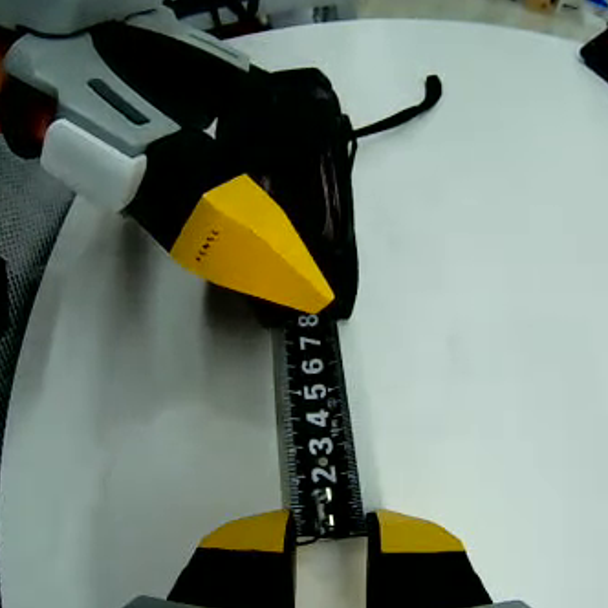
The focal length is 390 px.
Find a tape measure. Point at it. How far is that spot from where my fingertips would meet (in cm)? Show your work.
Where the fingertips would meet: pixel (343, 497), depth ≈ 12.5 cm
Tape measure: pixel (321, 477), depth ≈ 11.1 cm
Forward = object depth - fingertip depth = 11.1 - 12.5 = -1.4 cm
Right of the fingertips ≈ -0.7 cm
Down from the fingertips ≈ -1.4 cm
Total distance = sqrt(forward^2 + right^2 + down^2) = sqrt((-1.4)^2 + (-0.7)^2 + (-1.4)^2) = 2.1 cm
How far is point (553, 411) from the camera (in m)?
0.140
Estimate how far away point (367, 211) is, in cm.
19.9
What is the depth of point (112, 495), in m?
0.133
